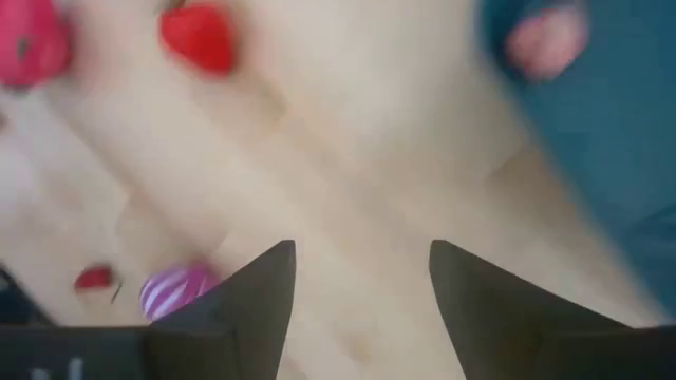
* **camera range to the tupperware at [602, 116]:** 14.6 centimeters
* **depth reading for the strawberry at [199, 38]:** 17.5 centimeters
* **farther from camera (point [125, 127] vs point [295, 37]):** Point [125, 127]
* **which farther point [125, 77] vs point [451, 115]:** Point [125, 77]
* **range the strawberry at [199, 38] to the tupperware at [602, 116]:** 19.3 centimeters
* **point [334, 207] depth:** 20.2 centimeters
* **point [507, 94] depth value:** 15.9 centimeters
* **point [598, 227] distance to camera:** 15.8 centimeters
